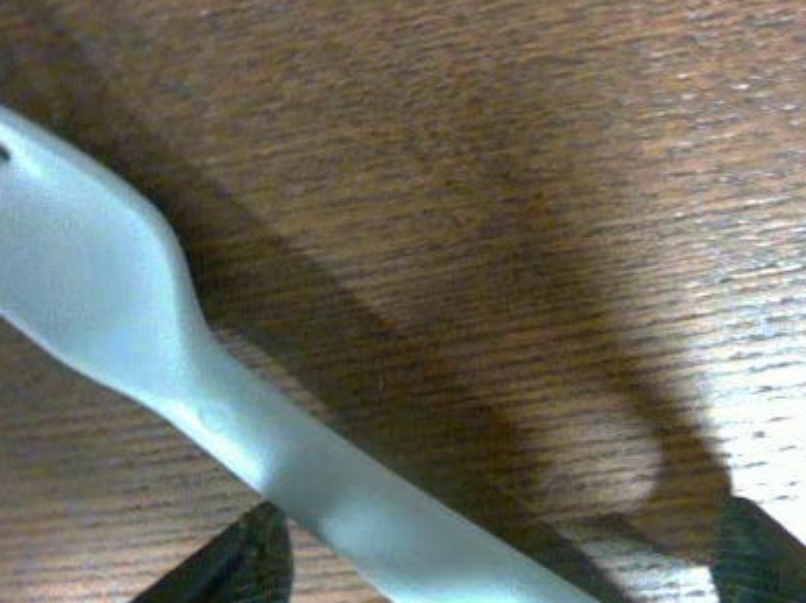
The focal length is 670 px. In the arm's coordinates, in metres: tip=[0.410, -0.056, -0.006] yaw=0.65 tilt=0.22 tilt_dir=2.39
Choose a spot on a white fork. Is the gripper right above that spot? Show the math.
White fork: at (65, 252)
Where the gripper would land: (482, 538)
Error right in the picture ≈ -0.057 m
Error up in the picture ≈ 0.041 m
Picture right, in the arm's axes = (cos(yaw), sin(yaw)) = (cos(0.65), sin(0.65)) = (0.796, 0.605)
Picture up, in the arm's axes = (-sin(yaw), cos(yaw)) = (-0.605, 0.796)
Move = error right × picture right + error up × picture up = -0.057 × (0.796, 0.605) + 0.041 × (-0.605, 0.796) = (-0.070, -0.002) m
Goal = tip + move = (0.410, -0.056) + (-0.070, -0.002) = (0.340, -0.058) m
Distance to move = √((-0.070)² + (-0.002)²) = 0.070 m
Lined up (within 0.02 m)? 0.070 ≥ 0.02, so no
